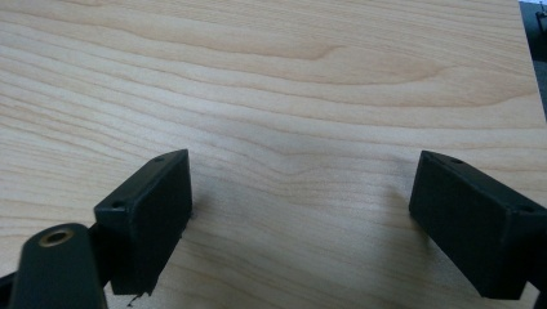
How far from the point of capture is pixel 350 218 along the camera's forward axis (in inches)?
4.02

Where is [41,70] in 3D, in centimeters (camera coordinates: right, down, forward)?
(-11.2, -4.1, 13.5)

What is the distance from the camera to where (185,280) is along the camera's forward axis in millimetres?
93

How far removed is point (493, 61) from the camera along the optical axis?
13.5 cm

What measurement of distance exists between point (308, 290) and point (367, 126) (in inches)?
2.70

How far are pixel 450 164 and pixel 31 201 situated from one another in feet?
0.476

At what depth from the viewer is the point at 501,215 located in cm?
6.1

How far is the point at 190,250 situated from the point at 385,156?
8.2 cm

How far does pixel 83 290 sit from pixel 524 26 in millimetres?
215

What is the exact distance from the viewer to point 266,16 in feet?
0.496

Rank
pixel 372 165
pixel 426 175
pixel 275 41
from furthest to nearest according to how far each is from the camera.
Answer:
1. pixel 275 41
2. pixel 372 165
3. pixel 426 175

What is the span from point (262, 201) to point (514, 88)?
12.6 cm

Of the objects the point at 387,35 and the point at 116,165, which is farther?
the point at 387,35

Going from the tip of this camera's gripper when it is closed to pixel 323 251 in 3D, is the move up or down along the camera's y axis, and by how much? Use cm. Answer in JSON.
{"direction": "down", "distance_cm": 2.7}

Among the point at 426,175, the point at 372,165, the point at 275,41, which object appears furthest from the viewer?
the point at 275,41

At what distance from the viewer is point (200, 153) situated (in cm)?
11.4

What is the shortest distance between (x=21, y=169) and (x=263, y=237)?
0.100m

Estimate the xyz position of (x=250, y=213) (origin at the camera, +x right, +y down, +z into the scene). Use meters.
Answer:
(-0.008, 0.022, 0.103)

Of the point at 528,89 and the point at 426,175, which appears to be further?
the point at 528,89

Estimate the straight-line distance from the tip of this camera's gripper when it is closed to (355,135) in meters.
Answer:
0.030

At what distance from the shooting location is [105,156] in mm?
113

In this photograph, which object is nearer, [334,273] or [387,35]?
[334,273]

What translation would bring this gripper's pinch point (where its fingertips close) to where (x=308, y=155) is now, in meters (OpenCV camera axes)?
(0.006, -0.006, 0.001)

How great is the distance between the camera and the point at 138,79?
13.1 cm

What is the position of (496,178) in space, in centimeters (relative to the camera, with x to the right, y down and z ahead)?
(8.7, 0.9, 10.8)

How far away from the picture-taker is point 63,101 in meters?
0.126

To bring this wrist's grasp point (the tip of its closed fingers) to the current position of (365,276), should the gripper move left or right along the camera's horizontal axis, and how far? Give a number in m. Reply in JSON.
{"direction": "right", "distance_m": 0.022}
